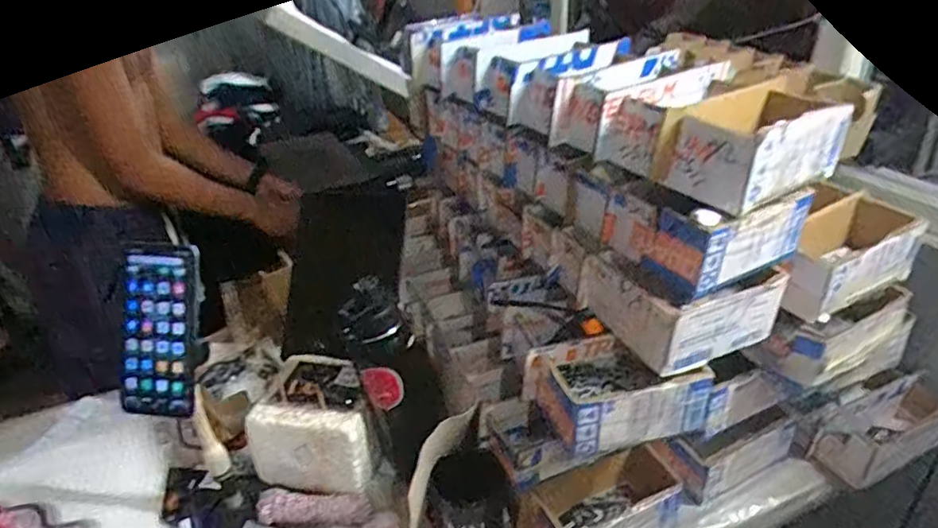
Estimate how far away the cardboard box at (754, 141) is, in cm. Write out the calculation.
Endpoints: (661, 145), (844, 145)
Actual size ≈ 17.5 cm
Size in the image = 844 - 661 = 183 px
Focal length ≈ 610 px
Depth = focal length × actual size / size in the image = 610 × 17.5 / 183 = 58.3 cm
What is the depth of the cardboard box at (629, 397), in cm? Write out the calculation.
Endpoints: (537, 406), (711, 369)
Actual size ≈ 18.6 cm
Size in the image = √((711 - 537)² + (406 - 369)²) = 178 px
Depth = focal length × actual size / size in the image = 610 × 18.6 / 178 = 63.7 cm
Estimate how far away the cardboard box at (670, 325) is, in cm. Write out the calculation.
Endpoints: (580, 290), (779, 308)
Actual size ≈ 21.5 cm
Size in the image = √((779 - 580)² + (308 - 290)²) = 200 px
Depth = focal length × actual size / size in the image = 610 × 21.5 / 200 = 65.6 cm
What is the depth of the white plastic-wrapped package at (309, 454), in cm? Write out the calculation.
Endpoints: (246, 444), (371, 454)
Actual size ≈ 15.5 cm
Size in the image = √((371 - 246)² + (454 - 444)²) = 125 px
Depth = focal length × actual size / size in the image = 610 × 15.5 / 125 = 75.6 cm
